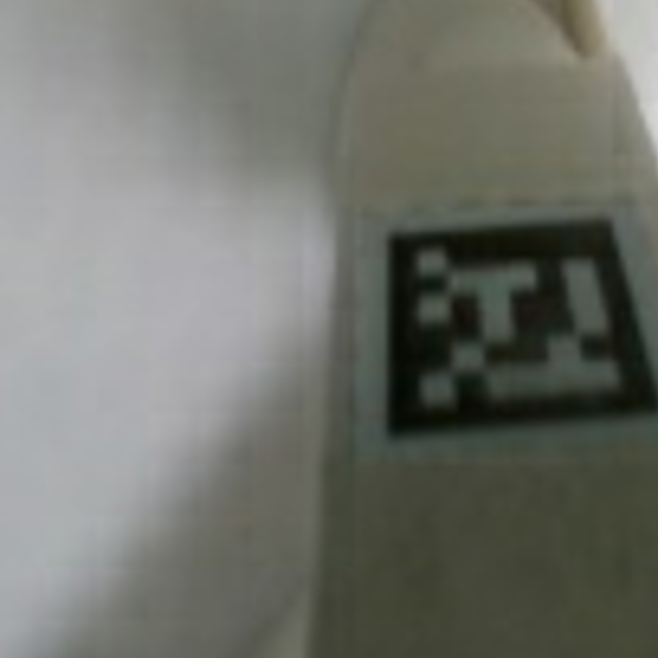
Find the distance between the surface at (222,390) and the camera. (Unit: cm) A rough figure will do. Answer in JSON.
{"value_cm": 15}
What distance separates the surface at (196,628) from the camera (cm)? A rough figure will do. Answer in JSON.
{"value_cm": 16}
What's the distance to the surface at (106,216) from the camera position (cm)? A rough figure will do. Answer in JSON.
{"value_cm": 15}
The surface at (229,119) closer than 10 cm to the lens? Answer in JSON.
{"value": false}
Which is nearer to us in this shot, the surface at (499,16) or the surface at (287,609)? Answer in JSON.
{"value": "surface at (499,16)"}
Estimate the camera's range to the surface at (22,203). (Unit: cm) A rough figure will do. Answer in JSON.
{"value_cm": 14}
